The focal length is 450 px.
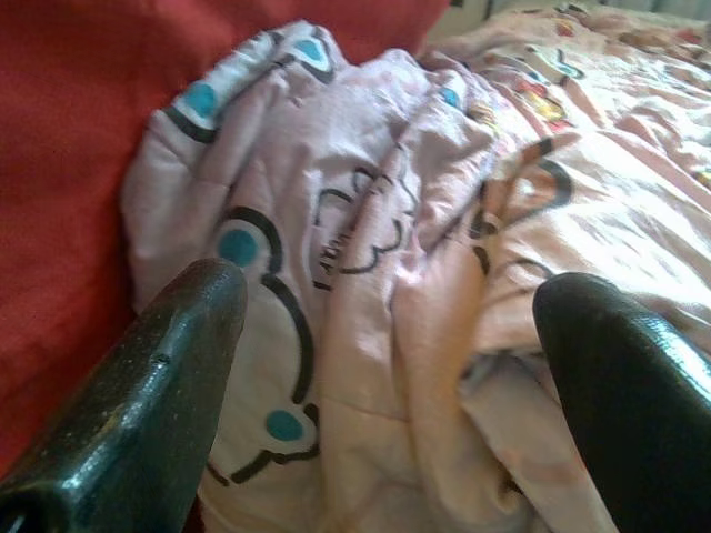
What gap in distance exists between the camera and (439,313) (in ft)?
0.94

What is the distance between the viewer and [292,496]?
1.105 feet

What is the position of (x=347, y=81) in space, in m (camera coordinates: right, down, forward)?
(-0.008, -0.152, 0.369)

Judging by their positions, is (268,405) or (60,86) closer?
(60,86)

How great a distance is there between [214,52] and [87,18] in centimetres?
12.4

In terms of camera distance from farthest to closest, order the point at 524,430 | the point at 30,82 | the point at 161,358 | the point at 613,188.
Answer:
the point at 613,188, the point at 524,430, the point at 30,82, the point at 161,358

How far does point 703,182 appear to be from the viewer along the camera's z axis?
386mm

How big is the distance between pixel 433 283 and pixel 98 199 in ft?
0.74

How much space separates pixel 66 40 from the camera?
20.0 cm

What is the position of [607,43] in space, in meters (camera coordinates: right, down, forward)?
(0.514, -0.454, 0.909)

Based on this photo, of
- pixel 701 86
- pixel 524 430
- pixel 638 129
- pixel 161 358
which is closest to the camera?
pixel 161 358

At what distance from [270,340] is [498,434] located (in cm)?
15.7

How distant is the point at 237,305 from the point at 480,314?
17.4cm

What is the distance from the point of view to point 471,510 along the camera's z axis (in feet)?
0.79

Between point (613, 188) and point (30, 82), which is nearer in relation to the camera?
point (30, 82)

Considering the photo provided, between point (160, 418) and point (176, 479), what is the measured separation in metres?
0.01

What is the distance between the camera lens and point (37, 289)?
26.0 centimetres

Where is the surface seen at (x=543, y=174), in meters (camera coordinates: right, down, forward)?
(0.137, -0.066, 0.325)

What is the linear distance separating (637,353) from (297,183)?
269 millimetres

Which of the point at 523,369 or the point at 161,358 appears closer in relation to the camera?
the point at 161,358

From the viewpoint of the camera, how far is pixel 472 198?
0.36 meters

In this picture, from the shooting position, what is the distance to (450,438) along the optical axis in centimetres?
24.6

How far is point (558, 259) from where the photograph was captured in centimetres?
24.8
